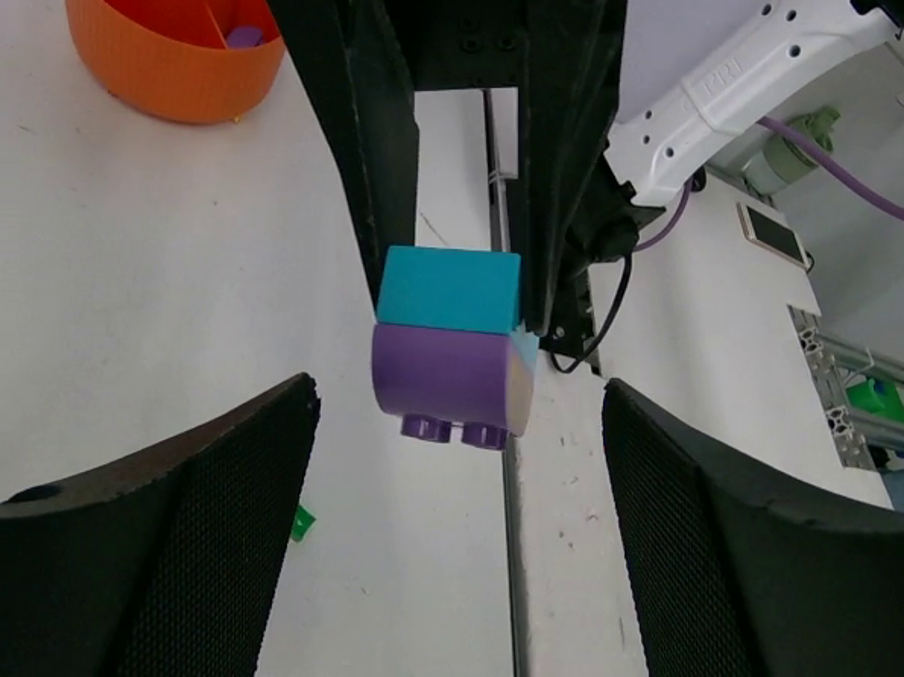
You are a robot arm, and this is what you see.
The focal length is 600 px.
- Does the hand's line of travel pass the teal brick at (448, 287) at a distance of 2 inches or less?
1. Yes
2. No
- 1.
- Quick sanity check: is the orange divided bowl at (170, 23) closer than 7 inches to the end effector tips?
1. No
2. Yes
- 1.
- If the hand keeps moving straight where it points, how far until the fingertips are level with the teal brick at (448, 287)?
- 0.4 inches
